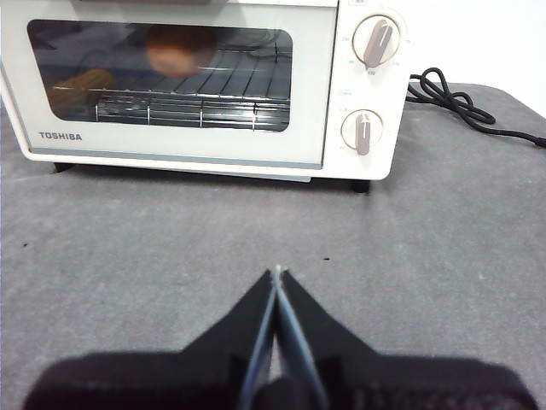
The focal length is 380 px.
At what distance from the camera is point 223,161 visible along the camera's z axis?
14.68 inches

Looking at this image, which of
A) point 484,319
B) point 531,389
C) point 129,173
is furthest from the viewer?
point 129,173

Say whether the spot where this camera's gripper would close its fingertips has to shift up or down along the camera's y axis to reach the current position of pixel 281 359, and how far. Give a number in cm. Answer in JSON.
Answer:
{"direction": "down", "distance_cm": 2.0}

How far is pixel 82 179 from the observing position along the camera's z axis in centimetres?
40.1

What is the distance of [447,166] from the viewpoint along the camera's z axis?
0.46 meters

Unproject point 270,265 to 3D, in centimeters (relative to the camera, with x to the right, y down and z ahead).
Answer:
(-0.8, 4.9, 30.8)

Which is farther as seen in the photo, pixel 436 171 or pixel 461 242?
pixel 436 171

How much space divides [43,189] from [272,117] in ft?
0.78

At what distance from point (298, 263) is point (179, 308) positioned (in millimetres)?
98

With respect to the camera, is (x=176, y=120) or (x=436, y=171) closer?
(x=176, y=120)

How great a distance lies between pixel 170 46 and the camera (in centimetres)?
31.9

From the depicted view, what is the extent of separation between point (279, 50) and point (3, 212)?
284mm

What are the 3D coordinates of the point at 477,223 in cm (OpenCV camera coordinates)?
(18.7, 1.9, 36.7)

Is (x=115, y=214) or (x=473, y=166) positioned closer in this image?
(x=115, y=214)

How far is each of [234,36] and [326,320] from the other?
27.6 centimetres

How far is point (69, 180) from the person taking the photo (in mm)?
398

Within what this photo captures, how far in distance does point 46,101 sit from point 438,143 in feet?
1.49

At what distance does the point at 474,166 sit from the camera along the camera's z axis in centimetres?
46.3

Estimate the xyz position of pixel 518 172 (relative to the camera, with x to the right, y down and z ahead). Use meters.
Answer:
(0.279, -0.036, 0.452)

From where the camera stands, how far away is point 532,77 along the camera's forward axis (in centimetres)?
72.5

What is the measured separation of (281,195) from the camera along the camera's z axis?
15.48 inches

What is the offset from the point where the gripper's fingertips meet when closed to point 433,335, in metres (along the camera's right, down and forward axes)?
(0.103, 0.062, 0.125)

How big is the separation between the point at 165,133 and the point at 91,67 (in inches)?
3.15

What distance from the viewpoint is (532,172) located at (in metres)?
0.46

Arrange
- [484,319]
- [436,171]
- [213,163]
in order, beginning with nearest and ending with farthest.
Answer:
[484,319] < [213,163] < [436,171]

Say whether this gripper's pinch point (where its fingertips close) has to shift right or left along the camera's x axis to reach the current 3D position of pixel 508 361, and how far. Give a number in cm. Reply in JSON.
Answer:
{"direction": "right", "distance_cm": 14.5}

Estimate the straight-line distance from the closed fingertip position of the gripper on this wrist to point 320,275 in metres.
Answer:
0.17
